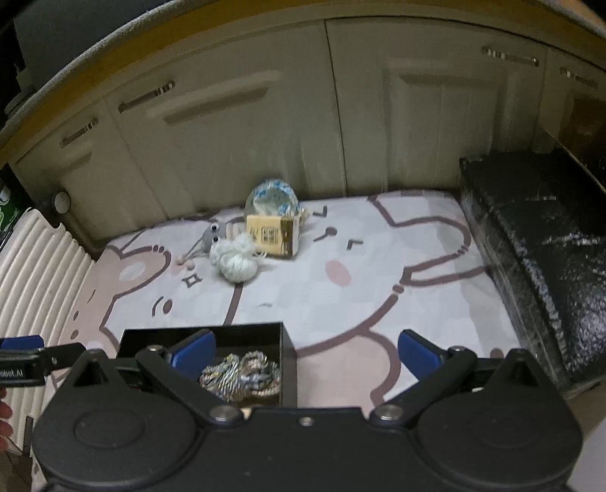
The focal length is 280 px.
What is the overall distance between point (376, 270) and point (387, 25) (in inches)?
12.64

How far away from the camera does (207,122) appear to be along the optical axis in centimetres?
35.6

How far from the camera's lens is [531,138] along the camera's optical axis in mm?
336

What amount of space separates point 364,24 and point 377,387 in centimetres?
41.4

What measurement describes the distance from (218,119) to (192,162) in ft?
0.30

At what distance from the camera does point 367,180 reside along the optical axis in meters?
0.44

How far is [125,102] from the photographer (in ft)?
1.01

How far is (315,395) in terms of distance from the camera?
26.3cm

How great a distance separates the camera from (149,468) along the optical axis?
3.4 centimetres

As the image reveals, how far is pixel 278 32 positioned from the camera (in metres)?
0.26

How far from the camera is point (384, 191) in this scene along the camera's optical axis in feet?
1.49

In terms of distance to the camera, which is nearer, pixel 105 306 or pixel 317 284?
pixel 317 284

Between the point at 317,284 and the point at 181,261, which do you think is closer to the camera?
the point at 317,284

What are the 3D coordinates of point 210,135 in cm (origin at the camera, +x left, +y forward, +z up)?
(14.7, 37.4, 19.0)

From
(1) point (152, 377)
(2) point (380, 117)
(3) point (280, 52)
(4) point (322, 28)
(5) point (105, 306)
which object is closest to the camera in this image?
(1) point (152, 377)

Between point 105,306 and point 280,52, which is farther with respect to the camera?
point 105,306

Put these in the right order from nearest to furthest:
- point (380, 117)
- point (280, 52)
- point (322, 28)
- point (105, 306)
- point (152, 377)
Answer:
point (152, 377) < point (322, 28) < point (280, 52) < point (380, 117) < point (105, 306)

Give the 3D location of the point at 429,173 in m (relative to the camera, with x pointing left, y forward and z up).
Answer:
(-0.197, 0.419, 0.147)

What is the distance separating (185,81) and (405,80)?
0.30 metres

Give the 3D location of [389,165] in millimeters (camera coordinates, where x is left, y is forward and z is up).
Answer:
(-126, 414, 153)

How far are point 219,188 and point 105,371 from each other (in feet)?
1.41

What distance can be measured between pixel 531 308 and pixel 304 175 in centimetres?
37.1

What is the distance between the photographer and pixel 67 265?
0.42 metres
